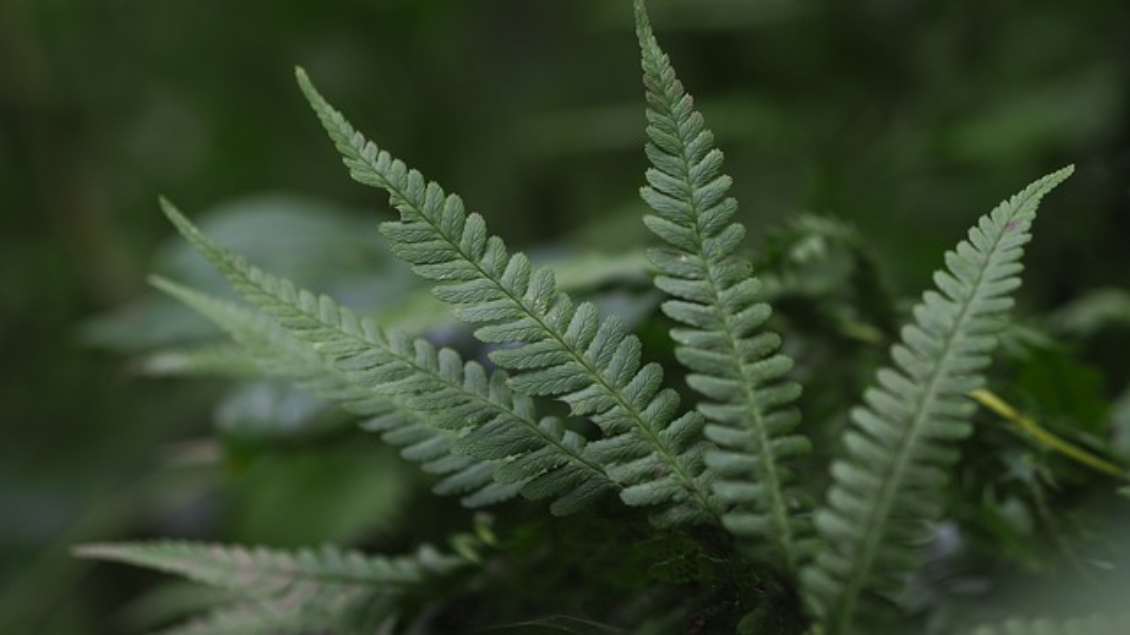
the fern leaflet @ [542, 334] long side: 3 in.
